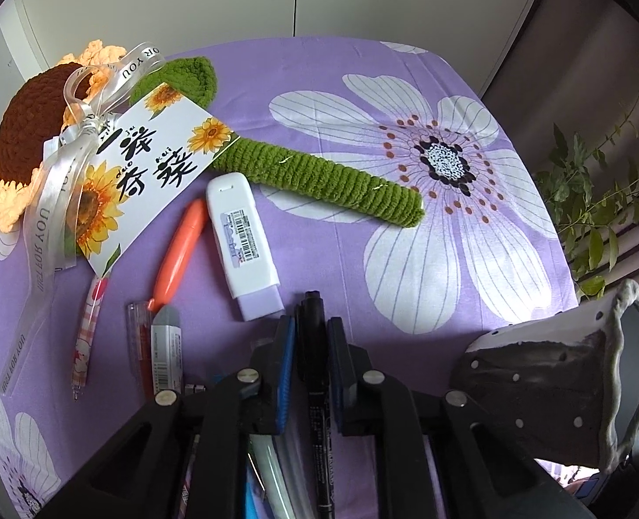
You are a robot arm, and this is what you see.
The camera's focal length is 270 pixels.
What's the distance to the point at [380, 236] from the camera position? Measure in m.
Around 0.148m.

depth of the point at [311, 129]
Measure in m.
Around 0.171m.

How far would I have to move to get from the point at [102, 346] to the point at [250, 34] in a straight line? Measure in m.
Around 0.523m.

